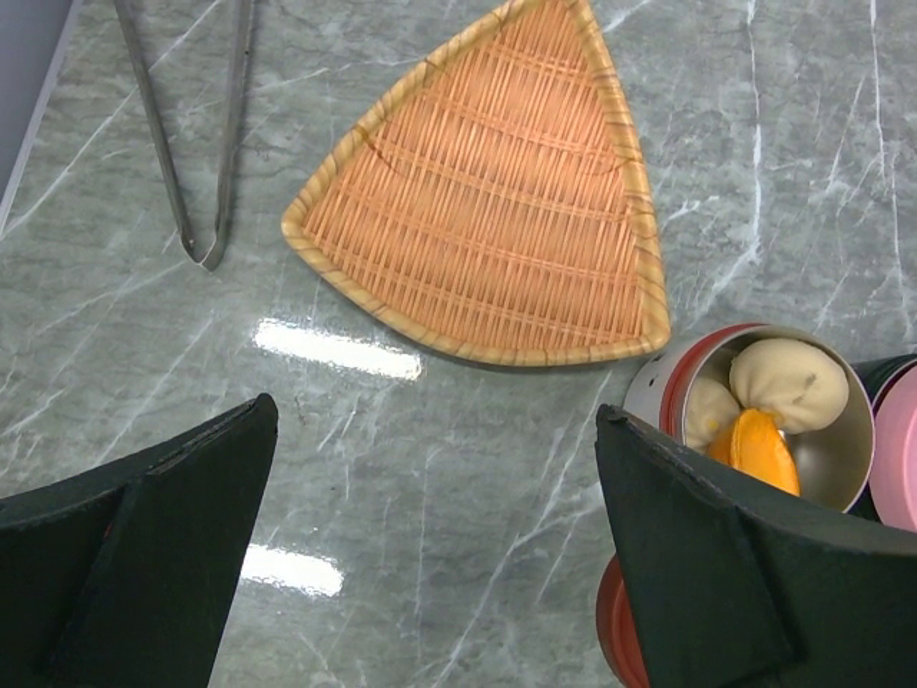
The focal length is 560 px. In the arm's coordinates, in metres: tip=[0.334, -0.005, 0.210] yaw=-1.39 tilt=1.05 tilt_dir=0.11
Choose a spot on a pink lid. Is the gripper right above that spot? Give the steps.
Pink lid: pixel (893, 480)
Spot straight below the gripper: (404, 428)
Offset right in the image ≈ 0.250 m
Offset up in the image ≈ -0.025 m
Image right, in the arm's axes = (cos(yaw), sin(yaw)) = (cos(-1.39), sin(-1.39)) = (0.180, -0.984)
Image up, in the arm's axes = (-sin(yaw), cos(yaw)) = (0.984, 0.180)
Move = offset right · image right + offset up · image up = 0.250 · (0.180, -0.984) + (-0.025) · (0.984, 0.180) = (0.020, -0.251) m
Goal = tip + move = (0.334, -0.005) + (0.020, -0.251) = (0.354, -0.256) m
Distance to move = √(0.020² + (-0.251)²) = 0.252 m
Lined up (within 0.02 m)? 0.252 ≥ 0.02, so no
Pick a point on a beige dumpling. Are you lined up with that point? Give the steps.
Beige dumpling: pixel (788, 379)
Spot straight below the gripper: (404, 428)
Offset right in the image ≈ 0.195 m
Offset up in the image ≈ 0.026 m
Image right, in the arm's axes = (cos(yaw), sin(yaw)) = (cos(-1.39), sin(-1.39)) = (0.180, -0.984)
Image up, in the arm's axes = (-sin(yaw), cos(yaw)) = (0.984, 0.180)
Move = offset right · image right + offset up · image up = 0.195 · (0.180, -0.984) + 0.026 · (0.984, 0.180) = (0.061, -0.187) m
Goal = tip + move = (0.334, -0.005) + (0.061, -0.187) = (0.395, -0.192) m
Distance to move = √(0.061² + (-0.187)²) = 0.197 m
Lined up (within 0.02 m)? 0.197 ≥ 0.02, so no
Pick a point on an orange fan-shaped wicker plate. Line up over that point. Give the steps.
Orange fan-shaped wicker plate: pixel (479, 214)
Spot straight below the gripper: (404, 428)
Offset right in the image ≈ 0.043 m
Offset up in the image ≈ 0.134 m
Image right, in the arm's axes = (cos(yaw), sin(yaw)) = (cos(-1.39), sin(-1.39)) = (0.180, -0.984)
Image up, in the arm's axes = (-sin(yaw), cos(yaw)) = (0.984, 0.180)
Move = offset right · image right + offset up · image up = 0.043 · (0.180, -0.984) + 0.134 · (0.984, 0.180) = (0.140, -0.018) m
Goal = tip + move = (0.334, -0.005) + (0.140, -0.018) = (0.474, -0.023) m
Distance to move = √(0.140² + (-0.018)²) = 0.141 m
Already lined up (within 0.02 m)? 0.141 ≥ 0.02, so no
